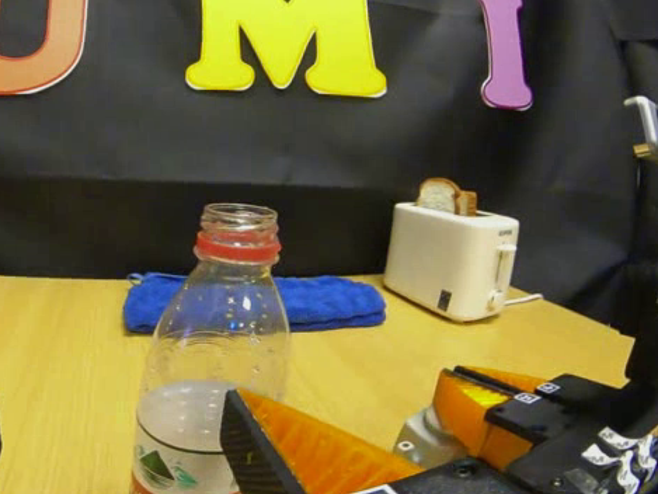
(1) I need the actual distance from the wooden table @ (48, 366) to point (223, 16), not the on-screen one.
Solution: I get 628 mm.
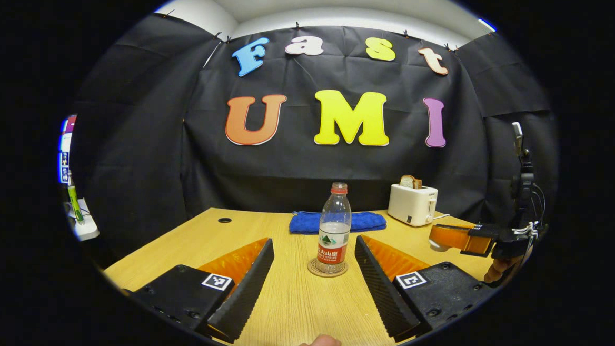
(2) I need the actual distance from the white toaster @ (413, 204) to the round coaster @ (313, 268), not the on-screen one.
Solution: I get 431 mm.
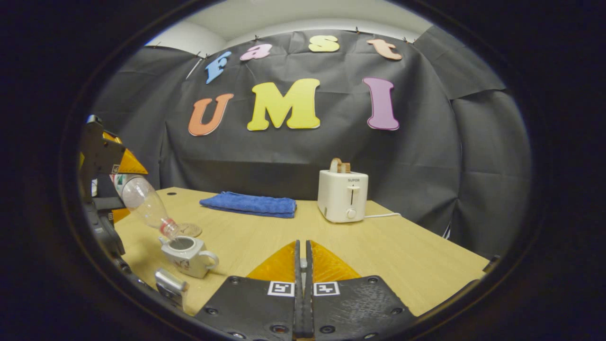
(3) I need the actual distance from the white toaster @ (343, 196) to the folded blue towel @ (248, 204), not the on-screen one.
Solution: I get 314 mm.
